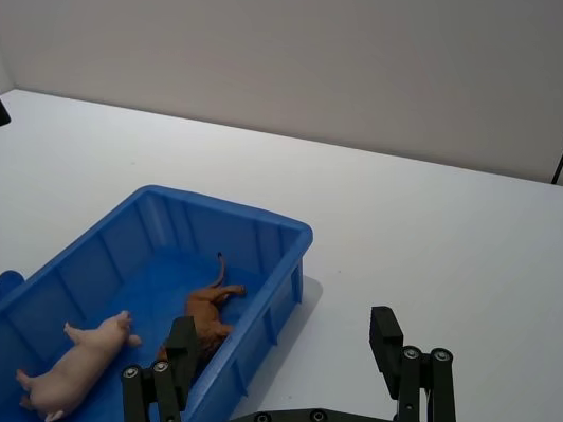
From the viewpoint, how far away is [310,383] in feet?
0.997

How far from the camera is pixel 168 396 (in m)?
0.137

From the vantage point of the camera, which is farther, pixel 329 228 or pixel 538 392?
pixel 329 228

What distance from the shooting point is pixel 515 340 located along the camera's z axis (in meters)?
0.319

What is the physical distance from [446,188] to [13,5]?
74.5 centimetres

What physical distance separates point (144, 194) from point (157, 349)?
141 mm

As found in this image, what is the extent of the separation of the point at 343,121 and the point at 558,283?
30.4cm

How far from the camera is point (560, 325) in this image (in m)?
0.326

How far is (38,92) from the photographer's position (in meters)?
0.791

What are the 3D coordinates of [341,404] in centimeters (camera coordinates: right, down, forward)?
(4.2, 13.6, 29.0)

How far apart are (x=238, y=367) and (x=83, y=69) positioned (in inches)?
25.14

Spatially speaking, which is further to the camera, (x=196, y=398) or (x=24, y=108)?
(x=24, y=108)

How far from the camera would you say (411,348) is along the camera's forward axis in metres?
0.153

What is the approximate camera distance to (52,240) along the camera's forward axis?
0.458m

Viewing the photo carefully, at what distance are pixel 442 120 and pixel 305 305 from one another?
0.281 m

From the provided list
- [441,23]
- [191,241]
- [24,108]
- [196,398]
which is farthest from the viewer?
[24,108]

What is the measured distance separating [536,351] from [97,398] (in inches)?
12.85

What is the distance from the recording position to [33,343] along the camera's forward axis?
1.022ft

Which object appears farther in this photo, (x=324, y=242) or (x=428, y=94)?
(x=428, y=94)

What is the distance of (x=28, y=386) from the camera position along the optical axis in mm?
280

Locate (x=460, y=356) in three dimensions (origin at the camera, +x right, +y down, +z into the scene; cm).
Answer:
(13.4, 10.9, 31.1)

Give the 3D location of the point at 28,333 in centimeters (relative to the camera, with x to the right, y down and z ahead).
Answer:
(-19.1, 9.3, 30.6)

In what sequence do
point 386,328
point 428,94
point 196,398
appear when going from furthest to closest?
point 428,94
point 196,398
point 386,328
